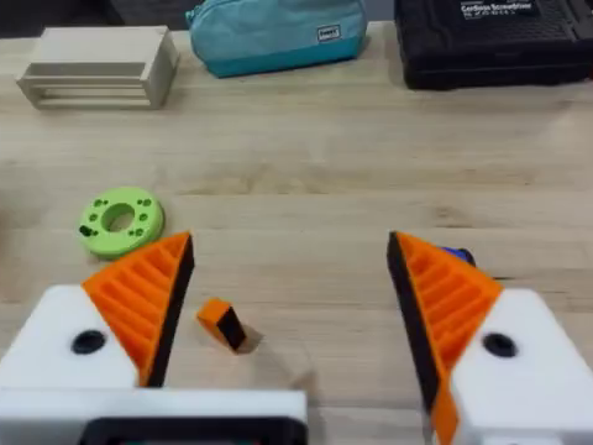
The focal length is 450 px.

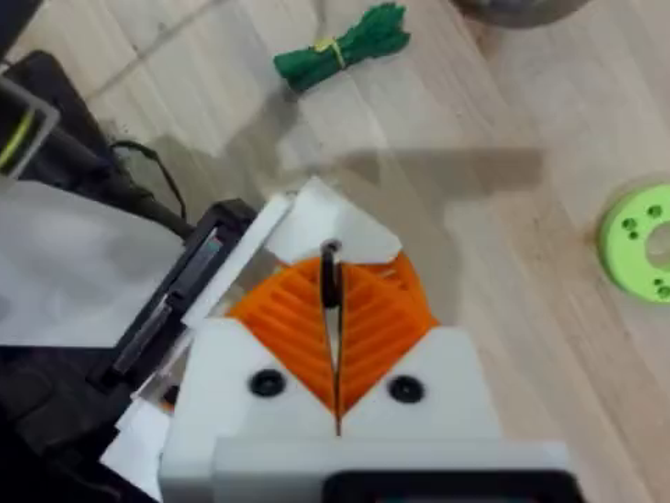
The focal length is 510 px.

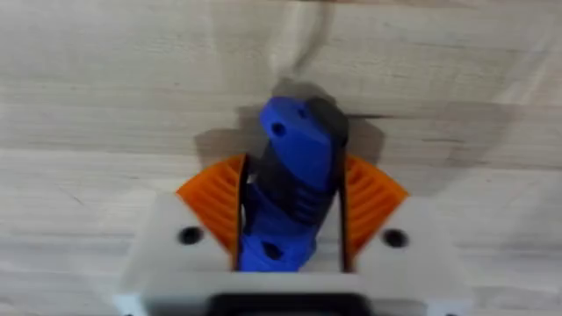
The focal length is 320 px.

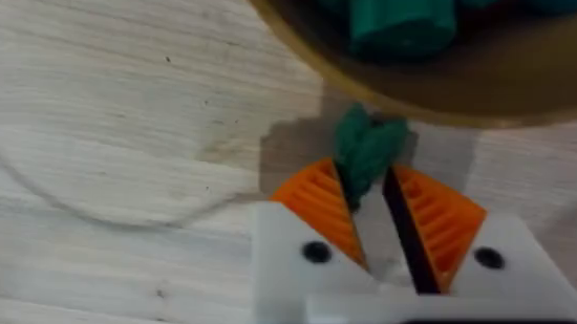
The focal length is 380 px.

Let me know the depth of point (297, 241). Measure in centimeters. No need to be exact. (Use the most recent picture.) 12
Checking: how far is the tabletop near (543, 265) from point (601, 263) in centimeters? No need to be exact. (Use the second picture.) 4
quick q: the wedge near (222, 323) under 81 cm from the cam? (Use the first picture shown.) Yes.
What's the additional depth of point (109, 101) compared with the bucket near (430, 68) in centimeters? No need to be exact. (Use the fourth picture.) 7
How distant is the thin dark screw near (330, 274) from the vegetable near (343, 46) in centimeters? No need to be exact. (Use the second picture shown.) 24
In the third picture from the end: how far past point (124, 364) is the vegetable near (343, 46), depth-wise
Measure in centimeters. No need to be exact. 14
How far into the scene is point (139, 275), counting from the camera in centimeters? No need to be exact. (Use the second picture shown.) 21
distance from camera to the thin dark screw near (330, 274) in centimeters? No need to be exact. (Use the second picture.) 18
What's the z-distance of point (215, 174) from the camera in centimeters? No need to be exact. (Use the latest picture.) 21
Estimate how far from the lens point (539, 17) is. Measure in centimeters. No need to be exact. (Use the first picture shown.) 55
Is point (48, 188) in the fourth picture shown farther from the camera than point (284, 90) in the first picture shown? No.
